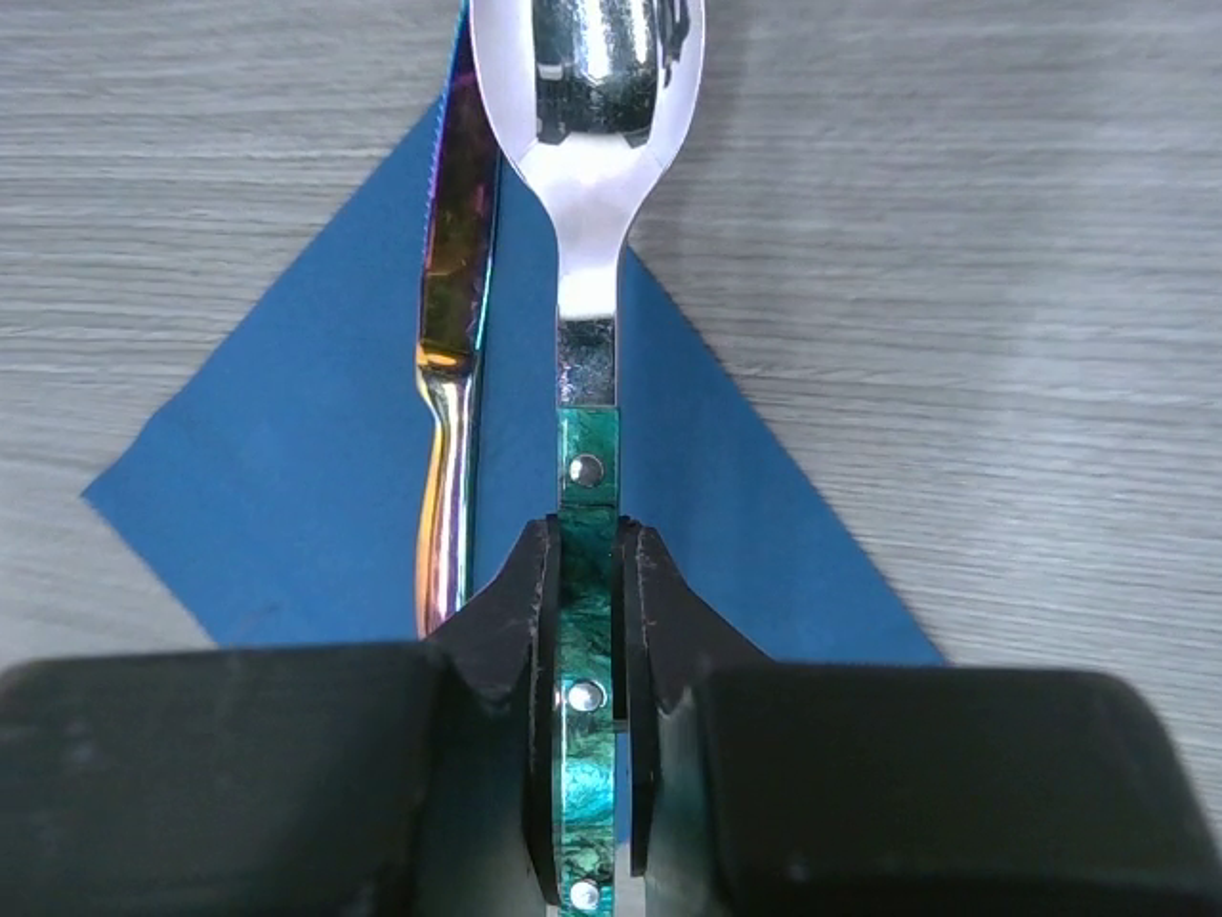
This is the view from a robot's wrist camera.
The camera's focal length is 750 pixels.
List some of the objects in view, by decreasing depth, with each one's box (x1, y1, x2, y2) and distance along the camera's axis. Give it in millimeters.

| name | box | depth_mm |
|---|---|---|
| blue napkin | [86, 111, 939, 663] | 236 |
| shiny metallic knife | [416, 2, 500, 638] | 189 |

